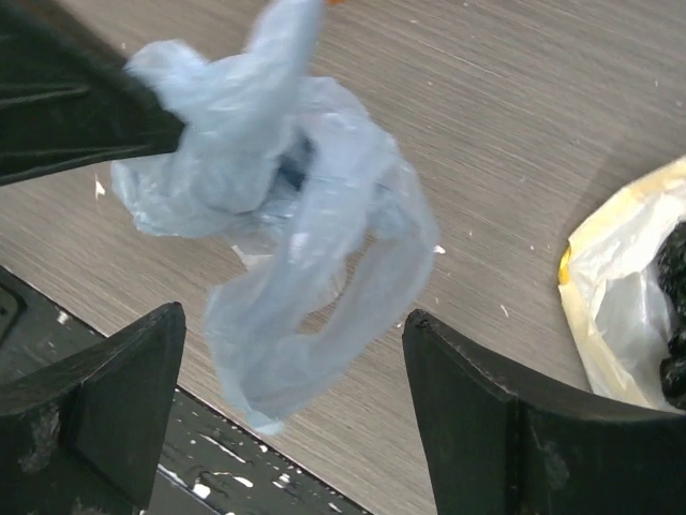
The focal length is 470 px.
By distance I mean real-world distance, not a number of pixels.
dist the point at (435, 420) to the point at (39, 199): 15.5 inches
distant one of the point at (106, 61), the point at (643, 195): The point at (643, 195)
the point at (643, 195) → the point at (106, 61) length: 12.9 inches
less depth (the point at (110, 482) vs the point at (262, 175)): The point at (110, 482)
